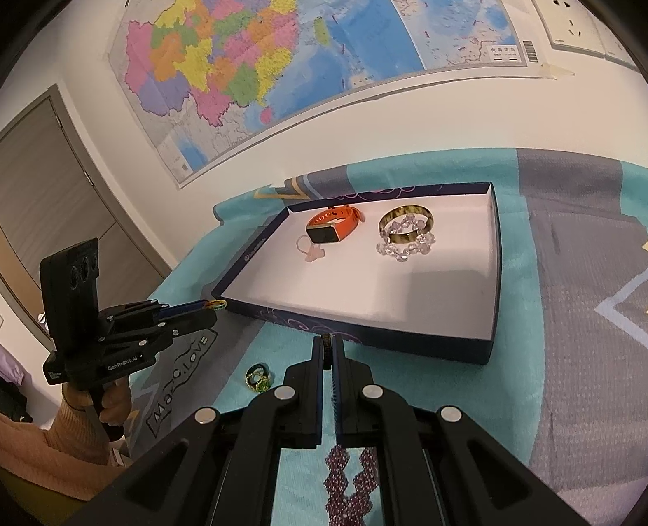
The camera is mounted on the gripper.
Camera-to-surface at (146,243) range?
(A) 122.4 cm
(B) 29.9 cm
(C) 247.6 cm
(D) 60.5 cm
A
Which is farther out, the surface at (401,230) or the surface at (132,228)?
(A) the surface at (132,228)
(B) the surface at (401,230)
A
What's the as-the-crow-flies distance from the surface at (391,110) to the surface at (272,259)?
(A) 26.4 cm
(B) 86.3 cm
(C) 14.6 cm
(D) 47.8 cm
A
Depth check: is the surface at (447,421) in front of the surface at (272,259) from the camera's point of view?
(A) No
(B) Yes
B
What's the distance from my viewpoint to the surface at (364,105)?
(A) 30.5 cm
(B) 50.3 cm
A
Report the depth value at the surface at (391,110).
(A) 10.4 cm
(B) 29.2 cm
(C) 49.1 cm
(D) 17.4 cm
B
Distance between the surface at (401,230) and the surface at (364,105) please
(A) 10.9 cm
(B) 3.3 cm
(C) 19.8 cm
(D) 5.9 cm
C
